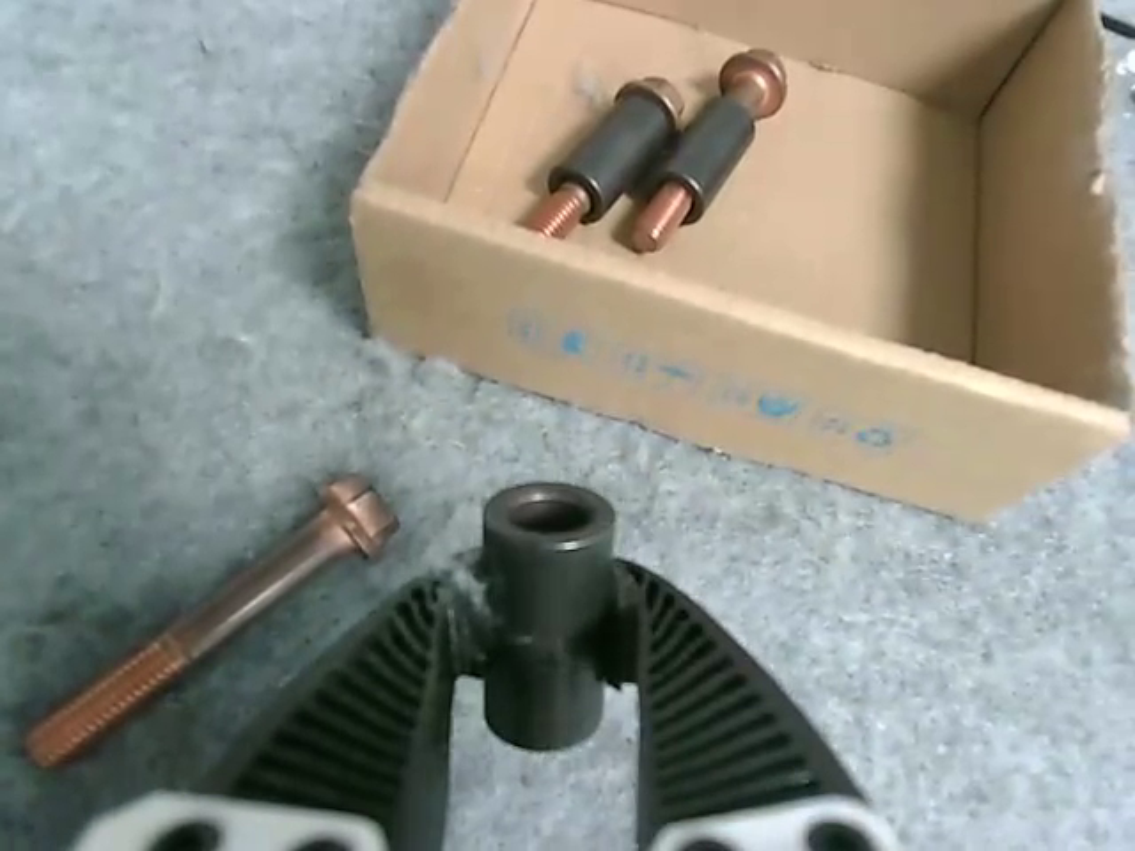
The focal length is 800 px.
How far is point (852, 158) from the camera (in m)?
0.244
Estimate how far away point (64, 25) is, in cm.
21.9
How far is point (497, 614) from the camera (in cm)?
11.1
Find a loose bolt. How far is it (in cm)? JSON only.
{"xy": [213, 623], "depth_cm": 15.1}
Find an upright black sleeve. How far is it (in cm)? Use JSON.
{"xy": [545, 623], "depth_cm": 10.9}
